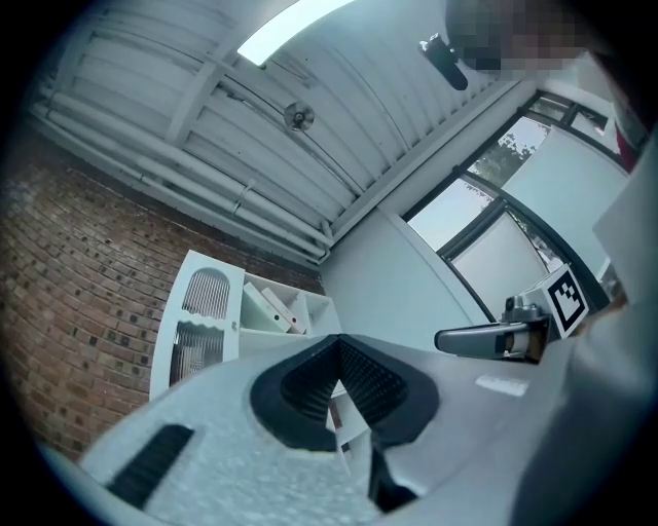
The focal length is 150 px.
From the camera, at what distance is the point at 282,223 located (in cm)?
142.3

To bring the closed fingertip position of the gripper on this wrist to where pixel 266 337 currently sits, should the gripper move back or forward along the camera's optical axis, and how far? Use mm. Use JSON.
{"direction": "forward", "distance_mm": 574}

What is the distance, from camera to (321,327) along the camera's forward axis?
1164mm

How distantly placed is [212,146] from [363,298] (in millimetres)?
1949

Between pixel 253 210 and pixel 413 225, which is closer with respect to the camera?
pixel 253 210

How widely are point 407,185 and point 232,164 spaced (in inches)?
69.40

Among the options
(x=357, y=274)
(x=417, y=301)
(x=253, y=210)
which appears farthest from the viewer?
(x=357, y=274)

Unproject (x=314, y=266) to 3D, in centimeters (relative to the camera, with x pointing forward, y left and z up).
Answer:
(197.3, 23.1, -8.4)

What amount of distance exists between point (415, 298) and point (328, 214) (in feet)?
4.359

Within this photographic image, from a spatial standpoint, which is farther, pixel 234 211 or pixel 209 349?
pixel 234 211

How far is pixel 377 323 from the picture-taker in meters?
1.207

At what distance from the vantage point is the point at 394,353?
3.09 inches

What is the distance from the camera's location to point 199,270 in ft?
1.906

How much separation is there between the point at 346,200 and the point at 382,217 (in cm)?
48.5

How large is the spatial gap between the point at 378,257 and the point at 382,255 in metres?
0.046

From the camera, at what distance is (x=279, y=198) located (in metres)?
1.528

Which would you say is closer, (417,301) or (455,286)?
(455,286)

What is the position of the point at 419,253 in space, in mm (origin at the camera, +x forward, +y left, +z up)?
(1166, -717, 56)

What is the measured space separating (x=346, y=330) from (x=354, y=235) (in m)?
1.033

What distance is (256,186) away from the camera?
1364 mm

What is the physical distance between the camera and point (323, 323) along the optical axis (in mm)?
1165

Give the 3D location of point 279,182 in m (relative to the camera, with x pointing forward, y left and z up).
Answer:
(1.409, 0.529, 0.779)

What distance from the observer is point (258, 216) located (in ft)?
3.985

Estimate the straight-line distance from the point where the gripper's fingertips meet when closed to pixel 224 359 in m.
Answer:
0.611

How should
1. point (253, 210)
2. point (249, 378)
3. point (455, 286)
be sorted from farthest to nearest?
point (253, 210) → point (455, 286) → point (249, 378)

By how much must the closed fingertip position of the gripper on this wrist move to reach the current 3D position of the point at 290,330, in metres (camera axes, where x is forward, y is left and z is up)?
(0.677, 0.235, -0.331)

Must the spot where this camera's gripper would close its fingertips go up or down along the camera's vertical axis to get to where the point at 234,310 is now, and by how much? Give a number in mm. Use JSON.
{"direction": "down", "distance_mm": 171}
